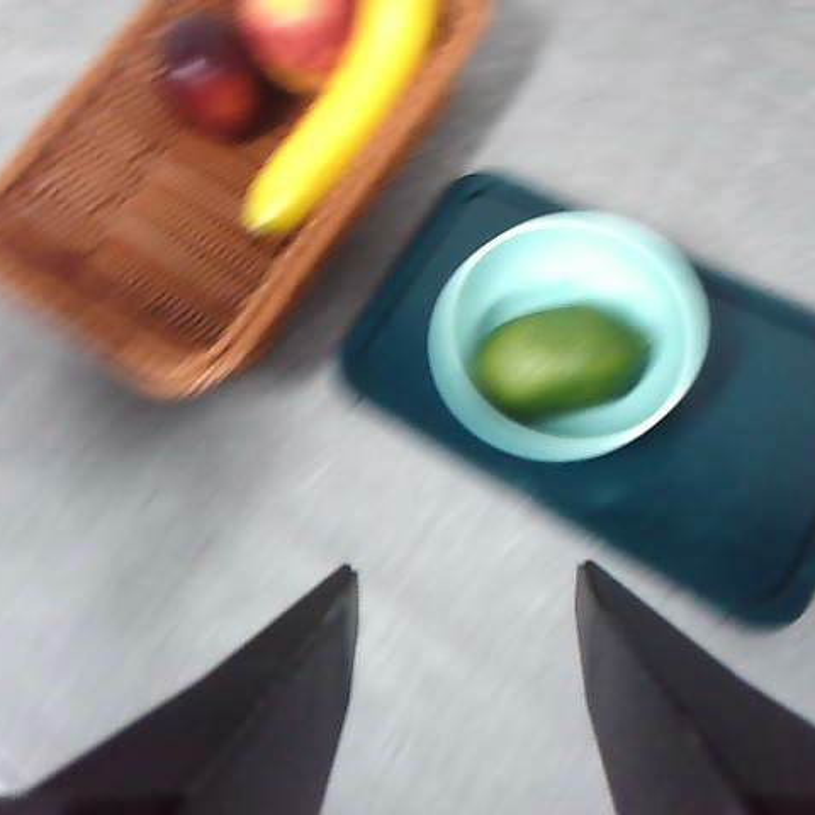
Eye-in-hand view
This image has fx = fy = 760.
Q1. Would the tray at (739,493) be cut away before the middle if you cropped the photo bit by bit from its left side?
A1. no

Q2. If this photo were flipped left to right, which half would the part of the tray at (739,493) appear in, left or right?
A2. left

